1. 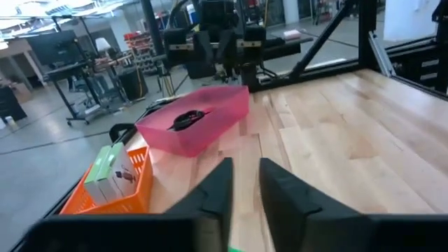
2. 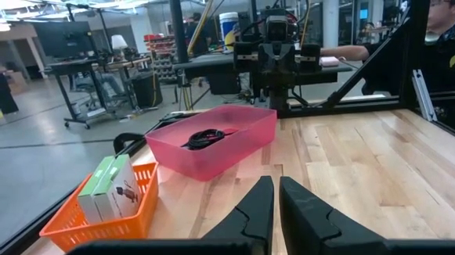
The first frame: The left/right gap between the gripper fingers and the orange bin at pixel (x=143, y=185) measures 13.9 cm left.
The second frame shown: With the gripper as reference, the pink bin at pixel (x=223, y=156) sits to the left.
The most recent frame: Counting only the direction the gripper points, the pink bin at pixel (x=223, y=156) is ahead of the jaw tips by 33.9 cm.
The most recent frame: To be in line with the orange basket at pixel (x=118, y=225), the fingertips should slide 18.0 cm left.
